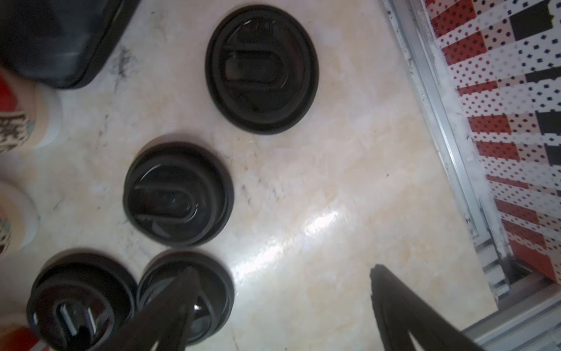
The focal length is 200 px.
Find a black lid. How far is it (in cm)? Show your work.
Pixel: (261, 59)
Edge pixels: (206, 69), (318, 69)
Size in pixels = 318 - 206 = 112 px
Physical size: about 8.7 cm
Depth = focal length * physical size / size in pixels = 200 * 8.7 / 112 = 15.5 cm
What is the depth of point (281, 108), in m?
0.152
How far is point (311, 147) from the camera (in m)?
0.176
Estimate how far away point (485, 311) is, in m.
0.224
